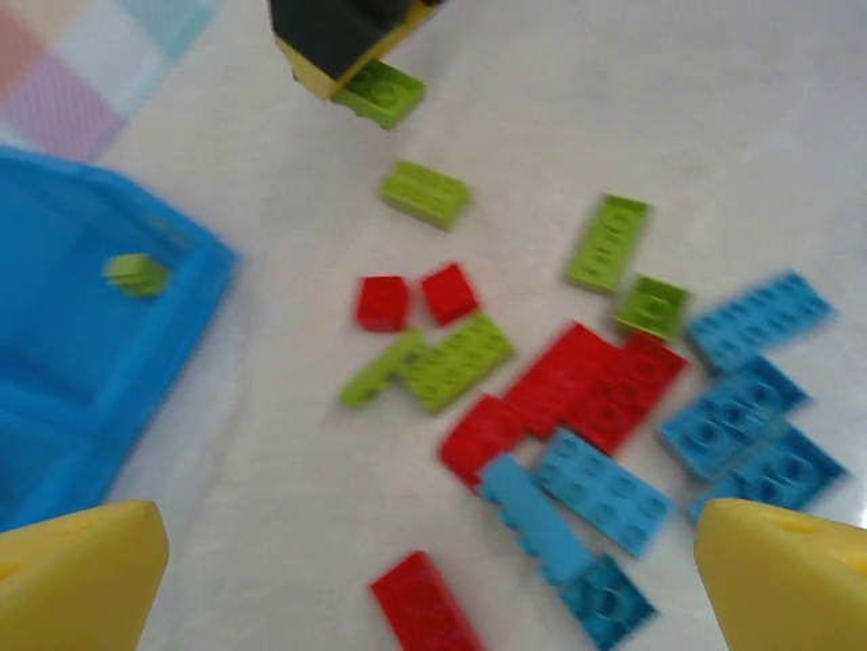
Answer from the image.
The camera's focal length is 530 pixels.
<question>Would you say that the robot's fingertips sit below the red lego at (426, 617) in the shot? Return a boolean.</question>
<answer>False.</answer>
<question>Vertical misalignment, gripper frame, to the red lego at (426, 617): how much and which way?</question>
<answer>16.7 centimeters down relative to the gripper axis.</answer>
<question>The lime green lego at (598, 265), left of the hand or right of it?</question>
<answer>Right, I think.</answer>
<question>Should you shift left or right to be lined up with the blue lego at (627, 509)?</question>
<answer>Right.</answer>
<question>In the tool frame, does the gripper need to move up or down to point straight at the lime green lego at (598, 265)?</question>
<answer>To aim directly at the lime green lego at (598, 265), the end effector must shift, in its own frame, down.</answer>
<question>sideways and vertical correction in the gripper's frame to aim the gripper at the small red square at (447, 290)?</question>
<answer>Move 1.4 centimeters to the right and 5.5 centimeters down.</answer>
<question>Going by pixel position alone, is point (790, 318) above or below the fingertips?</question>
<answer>Point (790, 318) appears above the fingertips in the picture.</answer>
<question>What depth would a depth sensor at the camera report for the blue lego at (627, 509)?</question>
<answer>Around 25.5 centimeters.</answer>
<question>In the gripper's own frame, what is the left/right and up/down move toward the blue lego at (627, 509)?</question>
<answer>In the gripper's frame, pointing the fingers straight at the blue lego at (627, 509) calls for a shift of 9.7 centimeters to the right and 11.8 centimeters down.</answer>
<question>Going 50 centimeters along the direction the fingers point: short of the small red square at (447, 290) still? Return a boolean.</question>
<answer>false</answer>
